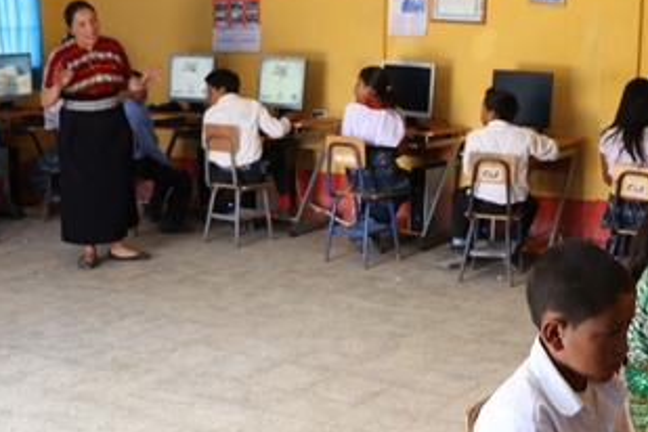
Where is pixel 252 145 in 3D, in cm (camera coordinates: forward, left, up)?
(710, 42, 41)

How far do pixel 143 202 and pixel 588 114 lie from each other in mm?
3160

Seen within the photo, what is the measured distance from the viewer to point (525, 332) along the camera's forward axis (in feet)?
17.4

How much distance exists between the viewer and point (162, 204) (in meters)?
7.80

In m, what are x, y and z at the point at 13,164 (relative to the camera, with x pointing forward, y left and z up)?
(8.18, 2.07, 0.34)

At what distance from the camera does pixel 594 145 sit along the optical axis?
6826 millimetres

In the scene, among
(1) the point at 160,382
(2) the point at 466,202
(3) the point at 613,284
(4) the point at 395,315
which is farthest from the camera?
(2) the point at 466,202

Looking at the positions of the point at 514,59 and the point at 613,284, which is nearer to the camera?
the point at 613,284

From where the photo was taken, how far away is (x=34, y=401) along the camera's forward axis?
4406mm

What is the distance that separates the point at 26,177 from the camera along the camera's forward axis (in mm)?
8485

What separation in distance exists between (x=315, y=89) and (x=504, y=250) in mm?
2056

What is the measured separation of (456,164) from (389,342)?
250 cm

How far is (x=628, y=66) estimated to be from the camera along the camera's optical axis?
6573 mm

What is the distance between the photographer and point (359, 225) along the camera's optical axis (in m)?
6.95

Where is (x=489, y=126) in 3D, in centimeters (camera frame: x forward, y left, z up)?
(628, -88, 47)

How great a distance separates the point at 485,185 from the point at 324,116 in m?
1.75

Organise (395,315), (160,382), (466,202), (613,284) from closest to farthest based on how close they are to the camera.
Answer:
(613,284), (160,382), (395,315), (466,202)

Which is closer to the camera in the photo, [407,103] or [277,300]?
[277,300]

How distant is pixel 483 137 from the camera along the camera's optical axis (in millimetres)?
6273

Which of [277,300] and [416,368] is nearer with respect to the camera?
[416,368]

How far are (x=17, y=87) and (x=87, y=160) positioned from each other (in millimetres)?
1978

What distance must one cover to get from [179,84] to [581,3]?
290 cm

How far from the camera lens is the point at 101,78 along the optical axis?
6.28 meters
